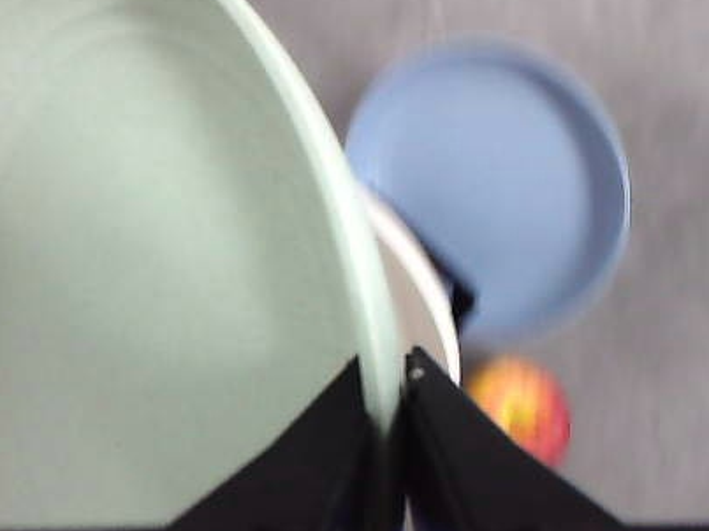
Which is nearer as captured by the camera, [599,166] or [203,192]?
[203,192]

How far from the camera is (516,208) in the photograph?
1.673 ft

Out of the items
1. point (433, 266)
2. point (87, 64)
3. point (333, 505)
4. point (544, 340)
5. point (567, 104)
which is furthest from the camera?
point (544, 340)

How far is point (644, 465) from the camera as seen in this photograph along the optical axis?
1.801 feet

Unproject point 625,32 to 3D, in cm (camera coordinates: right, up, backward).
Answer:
(26.0, 22.4, -74.6)

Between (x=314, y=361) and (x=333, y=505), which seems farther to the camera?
(x=314, y=361)

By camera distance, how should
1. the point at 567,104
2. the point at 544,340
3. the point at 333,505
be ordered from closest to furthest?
the point at 333,505 < the point at 567,104 < the point at 544,340

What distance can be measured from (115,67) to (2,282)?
72 millimetres

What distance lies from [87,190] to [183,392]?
0.181ft

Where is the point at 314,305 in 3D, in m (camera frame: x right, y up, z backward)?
(-0.008, -0.008, -0.162)

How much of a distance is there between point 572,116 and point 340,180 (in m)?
0.384

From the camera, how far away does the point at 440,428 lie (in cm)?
10.1

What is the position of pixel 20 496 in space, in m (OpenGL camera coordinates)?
(-0.088, -0.061, -0.220)

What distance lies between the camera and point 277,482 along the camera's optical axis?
89mm

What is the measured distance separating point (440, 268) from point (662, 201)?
0.831 feet

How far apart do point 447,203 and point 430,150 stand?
1.47 inches

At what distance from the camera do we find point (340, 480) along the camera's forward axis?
91mm

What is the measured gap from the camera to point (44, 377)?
215 mm

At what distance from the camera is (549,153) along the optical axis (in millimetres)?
489

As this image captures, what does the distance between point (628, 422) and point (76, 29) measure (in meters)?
0.484

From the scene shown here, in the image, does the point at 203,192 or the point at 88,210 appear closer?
the point at 203,192

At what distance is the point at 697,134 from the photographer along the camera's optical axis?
27.55 inches

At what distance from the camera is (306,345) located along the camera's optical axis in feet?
0.545
